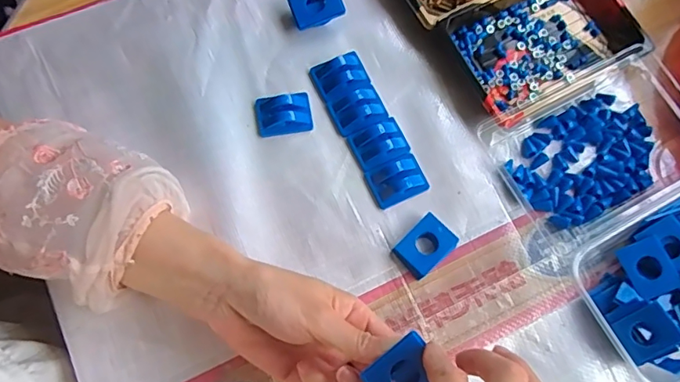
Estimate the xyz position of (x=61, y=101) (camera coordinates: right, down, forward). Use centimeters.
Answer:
(-23.4, -7.5, 42.0)

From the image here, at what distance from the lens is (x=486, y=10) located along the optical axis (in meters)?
0.45

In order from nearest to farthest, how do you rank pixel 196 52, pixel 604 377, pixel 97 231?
pixel 97 231
pixel 604 377
pixel 196 52

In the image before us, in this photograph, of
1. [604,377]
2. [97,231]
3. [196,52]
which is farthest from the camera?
[196,52]

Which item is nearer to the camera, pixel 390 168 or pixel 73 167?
pixel 73 167

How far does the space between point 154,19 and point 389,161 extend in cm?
24.1

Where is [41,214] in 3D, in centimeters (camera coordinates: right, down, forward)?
(-18.5, 1.5, 31.1)

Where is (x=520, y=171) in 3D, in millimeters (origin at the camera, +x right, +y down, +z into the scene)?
(148, -16, 412)

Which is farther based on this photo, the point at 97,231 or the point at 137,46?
the point at 137,46

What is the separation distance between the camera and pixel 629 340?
1.198 feet

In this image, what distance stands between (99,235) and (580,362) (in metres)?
0.35

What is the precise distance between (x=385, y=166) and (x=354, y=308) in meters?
0.12

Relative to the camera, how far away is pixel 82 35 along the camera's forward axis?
0.43 meters

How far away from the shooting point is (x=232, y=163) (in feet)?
1.33

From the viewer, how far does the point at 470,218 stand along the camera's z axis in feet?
1.33

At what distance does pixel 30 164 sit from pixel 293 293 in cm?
19.2

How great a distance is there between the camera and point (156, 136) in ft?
1.36

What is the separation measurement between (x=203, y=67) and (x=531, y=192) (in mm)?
291

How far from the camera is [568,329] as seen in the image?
0.38 m

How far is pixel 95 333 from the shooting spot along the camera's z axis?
0.37 meters

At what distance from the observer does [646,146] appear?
1.386ft

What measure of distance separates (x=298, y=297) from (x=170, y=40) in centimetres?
25.6

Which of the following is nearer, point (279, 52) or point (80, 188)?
point (80, 188)
